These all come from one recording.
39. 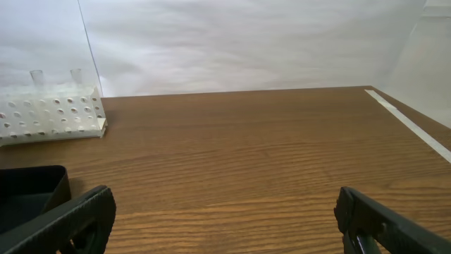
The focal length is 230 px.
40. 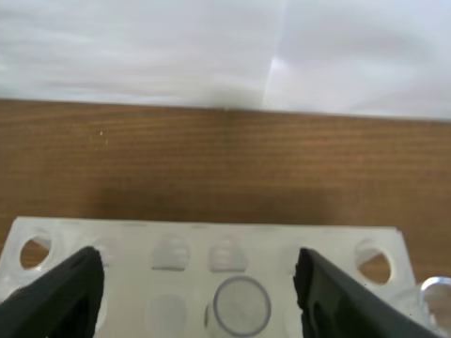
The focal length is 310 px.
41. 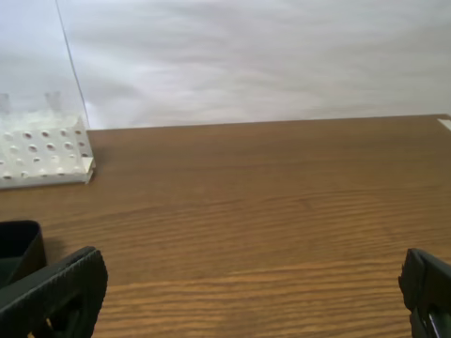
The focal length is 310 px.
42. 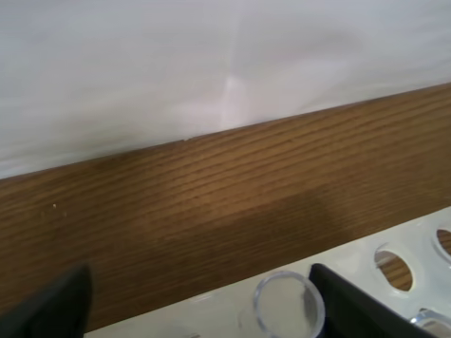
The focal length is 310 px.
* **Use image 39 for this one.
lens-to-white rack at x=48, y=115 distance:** 16.0 inches.
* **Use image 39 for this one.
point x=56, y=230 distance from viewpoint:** 2.7 inches.
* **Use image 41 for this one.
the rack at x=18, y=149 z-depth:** 16.9 inches.
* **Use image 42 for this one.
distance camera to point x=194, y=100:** 9.5 inches.
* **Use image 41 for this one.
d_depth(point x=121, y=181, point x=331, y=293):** 7.1 inches.
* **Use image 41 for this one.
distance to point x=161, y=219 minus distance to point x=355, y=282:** 3.8 inches.
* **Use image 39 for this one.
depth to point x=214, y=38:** 22.2 inches.
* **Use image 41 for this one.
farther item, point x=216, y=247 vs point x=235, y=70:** Point x=235, y=70.
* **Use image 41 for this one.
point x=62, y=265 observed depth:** 3.5 inches.
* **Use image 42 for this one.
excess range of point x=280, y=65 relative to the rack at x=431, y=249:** 4.6 inches.
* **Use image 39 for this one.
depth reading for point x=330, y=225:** 11.5 inches.
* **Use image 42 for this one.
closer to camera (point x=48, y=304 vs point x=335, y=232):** Point x=48, y=304.
